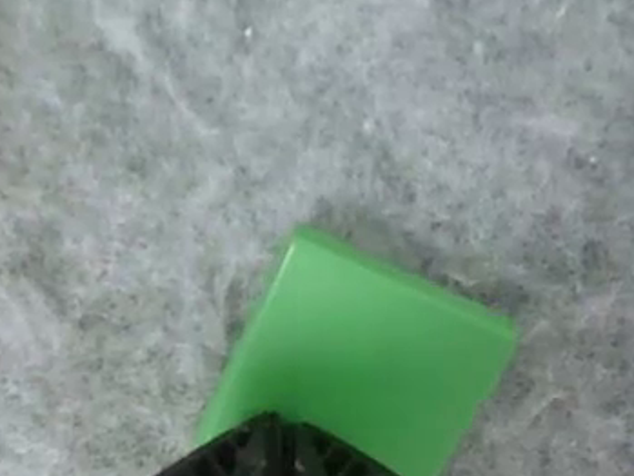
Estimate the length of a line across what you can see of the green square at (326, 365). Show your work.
Physical size: about 3.5 cm
Opposite edges: (246, 328), (464, 431)
Size in pixels = sqrt((464 - 246)^2 + (431 - 328)^2) = 241 px
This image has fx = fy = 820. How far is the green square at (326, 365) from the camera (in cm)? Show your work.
Depth = focal length * physical size / size in pixels = 820 * 3.5 / 241 = 11.9 cm
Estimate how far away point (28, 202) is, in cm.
11.6
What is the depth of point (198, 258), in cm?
12.0
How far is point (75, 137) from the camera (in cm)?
11.5
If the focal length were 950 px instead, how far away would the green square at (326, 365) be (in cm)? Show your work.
Depth = focal length * physical size / size in pixels = 950 * 3.5 / 241 = 13.8 cm
